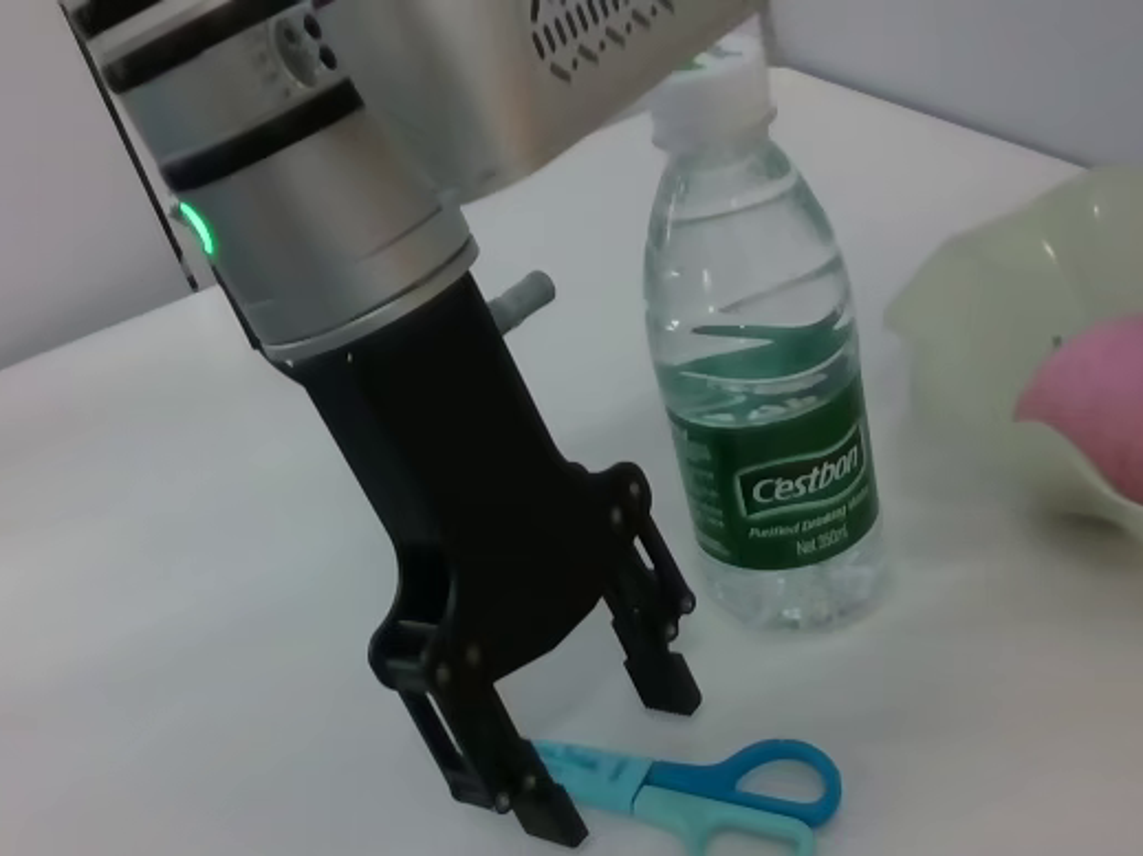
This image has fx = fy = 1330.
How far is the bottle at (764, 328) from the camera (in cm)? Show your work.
True size ~ 5.8 cm
Opposite edges: (648, 345), (853, 316)
Size in the image = sqrt((853 - 648)**2 + (345 - 316)**2) = 207 px
Depth = focal length * true size / size in the image = 1330 * 5.8 / 207 = 37.3 cm
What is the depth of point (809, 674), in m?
0.410
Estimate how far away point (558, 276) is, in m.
0.696
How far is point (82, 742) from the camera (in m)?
0.475
